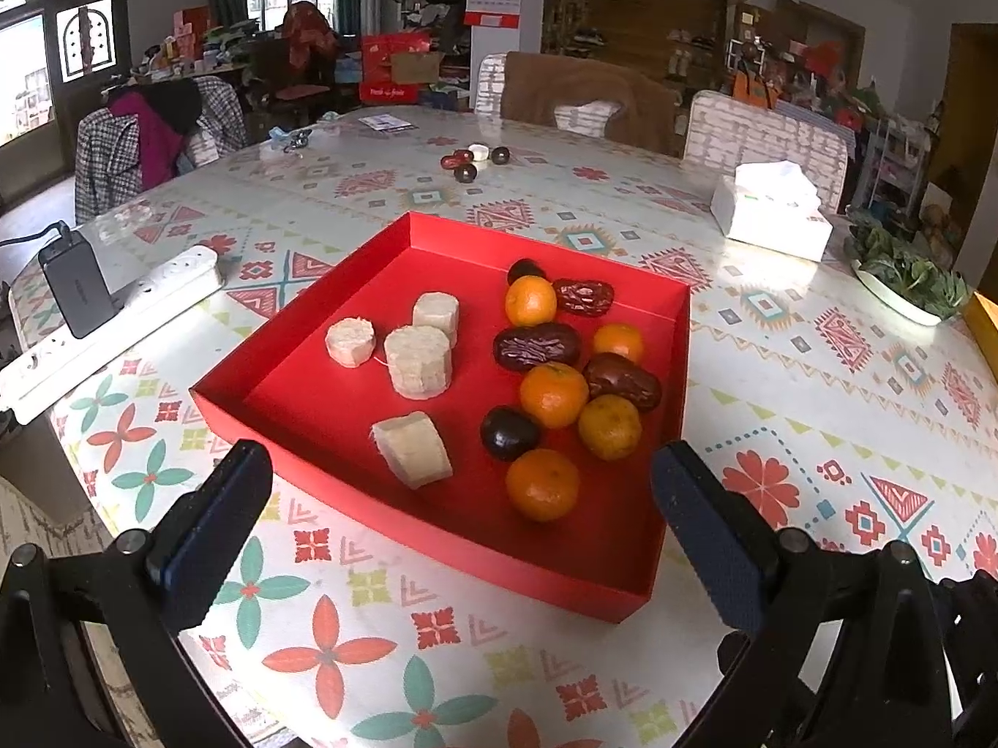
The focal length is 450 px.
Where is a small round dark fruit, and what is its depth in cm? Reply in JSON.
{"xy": [511, 433], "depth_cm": 20.4}
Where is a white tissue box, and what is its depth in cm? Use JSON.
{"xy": [751, 219], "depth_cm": 41.0}
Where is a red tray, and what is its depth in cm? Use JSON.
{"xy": [276, 391], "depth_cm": 24.3}
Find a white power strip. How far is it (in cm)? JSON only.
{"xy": [113, 338], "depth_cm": 25.3}
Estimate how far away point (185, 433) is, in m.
0.216
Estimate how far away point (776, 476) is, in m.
0.199
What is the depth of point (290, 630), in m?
0.139
